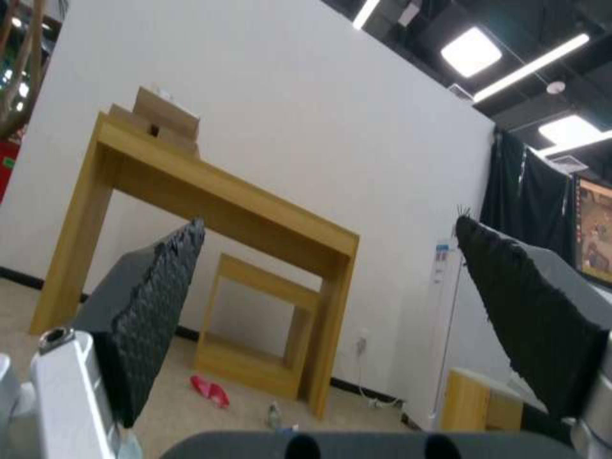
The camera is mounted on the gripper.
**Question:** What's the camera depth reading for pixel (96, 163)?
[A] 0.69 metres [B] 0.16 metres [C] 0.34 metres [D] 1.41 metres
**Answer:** D

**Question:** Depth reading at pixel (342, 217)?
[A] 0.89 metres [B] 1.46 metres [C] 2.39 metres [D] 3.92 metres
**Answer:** C

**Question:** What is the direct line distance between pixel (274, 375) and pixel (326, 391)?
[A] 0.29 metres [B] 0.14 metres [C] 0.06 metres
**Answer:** A

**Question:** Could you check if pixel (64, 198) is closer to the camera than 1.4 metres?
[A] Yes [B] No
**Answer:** B

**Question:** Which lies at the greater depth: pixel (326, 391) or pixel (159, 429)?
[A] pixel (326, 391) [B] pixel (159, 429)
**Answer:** A

